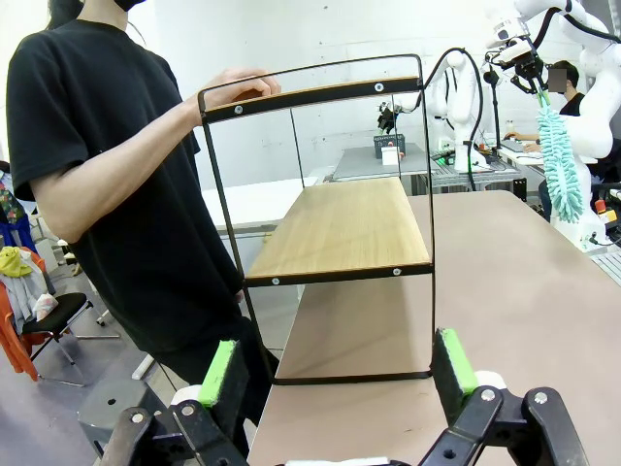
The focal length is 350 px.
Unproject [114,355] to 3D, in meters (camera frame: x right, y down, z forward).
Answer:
(-1.207, 0.715, 1.824)

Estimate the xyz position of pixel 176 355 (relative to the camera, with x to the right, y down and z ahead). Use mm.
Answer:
(-231, 199, 544)

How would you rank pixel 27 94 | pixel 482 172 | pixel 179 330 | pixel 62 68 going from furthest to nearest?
pixel 482 172
pixel 179 330
pixel 62 68
pixel 27 94

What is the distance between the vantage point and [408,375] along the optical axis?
1.314 ft

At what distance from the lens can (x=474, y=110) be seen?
1.871 m

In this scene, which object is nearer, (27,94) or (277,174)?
(27,94)

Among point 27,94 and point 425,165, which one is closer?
point 27,94

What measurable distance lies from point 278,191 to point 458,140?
1.133m

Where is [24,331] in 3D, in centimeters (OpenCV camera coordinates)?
(-163.8, 53.0, 146.7)

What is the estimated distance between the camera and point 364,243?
40.5 centimetres

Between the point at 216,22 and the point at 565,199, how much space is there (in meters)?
2.941

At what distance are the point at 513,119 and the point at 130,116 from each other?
3689 mm

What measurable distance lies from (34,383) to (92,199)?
83.84 inches

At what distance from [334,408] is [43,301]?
203.8cm

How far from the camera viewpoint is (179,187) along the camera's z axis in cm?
53.7

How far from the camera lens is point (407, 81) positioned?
274 millimetres

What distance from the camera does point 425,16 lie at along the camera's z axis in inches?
112.71

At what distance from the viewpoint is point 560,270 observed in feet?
1.815

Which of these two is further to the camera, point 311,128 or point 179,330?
point 311,128

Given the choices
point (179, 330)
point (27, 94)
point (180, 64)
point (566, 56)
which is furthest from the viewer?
point (566, 56)

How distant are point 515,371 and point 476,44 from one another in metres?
3.566

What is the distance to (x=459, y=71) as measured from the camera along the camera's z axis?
167.1 cm

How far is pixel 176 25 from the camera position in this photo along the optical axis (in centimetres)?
198.1
